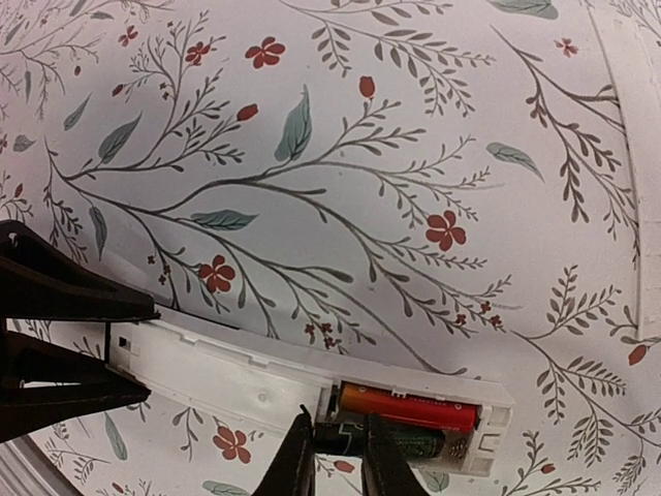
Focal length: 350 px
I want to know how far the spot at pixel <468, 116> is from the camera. 11.9 centimetres from the camera.
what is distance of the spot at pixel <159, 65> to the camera It's about 14.4 centimetres away.
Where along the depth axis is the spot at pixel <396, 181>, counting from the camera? I'd estimate 12.3 centimetres.
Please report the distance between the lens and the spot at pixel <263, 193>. Somewhere near 13.1 centimetres.
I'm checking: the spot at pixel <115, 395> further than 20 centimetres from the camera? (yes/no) No
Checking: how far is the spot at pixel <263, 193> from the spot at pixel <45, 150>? Looks like 15.2 centimetres.
